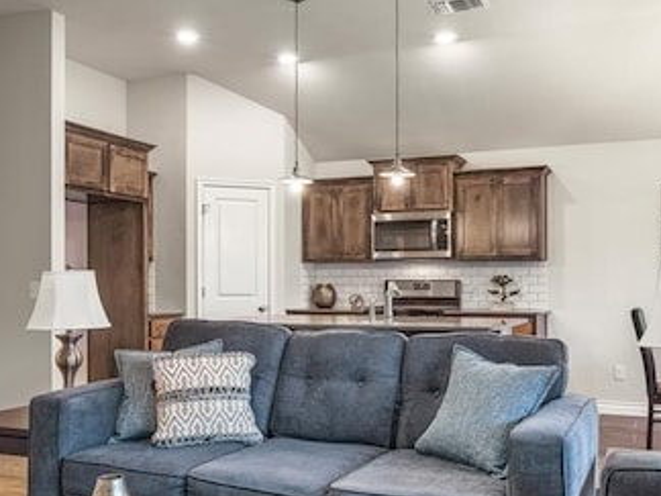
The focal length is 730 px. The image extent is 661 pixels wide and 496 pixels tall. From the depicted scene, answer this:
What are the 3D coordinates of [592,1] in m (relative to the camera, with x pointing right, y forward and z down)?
(1.70, 4.79, -1.59)

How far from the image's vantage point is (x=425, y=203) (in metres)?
6.92

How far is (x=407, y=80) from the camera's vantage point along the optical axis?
20.6ft

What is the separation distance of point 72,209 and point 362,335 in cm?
403

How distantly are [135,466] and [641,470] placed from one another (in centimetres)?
176

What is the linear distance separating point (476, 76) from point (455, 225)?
4.74 ft

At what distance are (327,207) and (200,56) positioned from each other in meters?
2.06

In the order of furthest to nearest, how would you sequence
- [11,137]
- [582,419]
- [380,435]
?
[11,137], [380,435], [582,419]

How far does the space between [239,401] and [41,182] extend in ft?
9.27

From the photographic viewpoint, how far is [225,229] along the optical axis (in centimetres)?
674

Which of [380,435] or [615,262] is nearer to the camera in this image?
[380,435]

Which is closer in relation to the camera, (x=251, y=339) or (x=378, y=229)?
(x=251, y=339)

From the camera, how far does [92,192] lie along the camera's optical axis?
18.8 feet

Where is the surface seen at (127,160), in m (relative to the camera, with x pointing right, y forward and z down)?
(-1.66, 6.04, -0.71)

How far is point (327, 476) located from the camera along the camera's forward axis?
251 centimetres

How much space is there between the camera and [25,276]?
512 centimetres

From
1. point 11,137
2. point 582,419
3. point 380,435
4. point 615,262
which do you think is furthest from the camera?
point 615,262

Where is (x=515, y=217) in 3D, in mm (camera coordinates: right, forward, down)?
(1686, 6650, -272)

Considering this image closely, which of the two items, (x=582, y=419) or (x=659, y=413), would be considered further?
(x=659, y=413)

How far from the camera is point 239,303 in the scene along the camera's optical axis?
682 centimetres

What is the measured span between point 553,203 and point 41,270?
448 centimetres

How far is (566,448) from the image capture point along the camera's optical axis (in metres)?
2.15

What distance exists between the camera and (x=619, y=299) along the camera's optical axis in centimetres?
653
